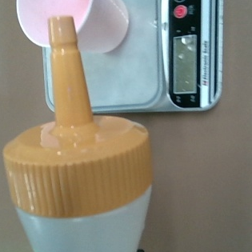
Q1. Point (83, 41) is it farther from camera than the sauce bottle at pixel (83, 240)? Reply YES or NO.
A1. YES

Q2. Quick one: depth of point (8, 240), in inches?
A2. 18.5 in

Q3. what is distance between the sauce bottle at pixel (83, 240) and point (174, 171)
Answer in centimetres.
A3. 25.0 cm

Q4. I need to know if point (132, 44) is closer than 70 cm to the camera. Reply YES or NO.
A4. YES

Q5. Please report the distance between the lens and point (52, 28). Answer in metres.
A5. 0.103 m

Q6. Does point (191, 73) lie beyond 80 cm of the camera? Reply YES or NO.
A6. NO

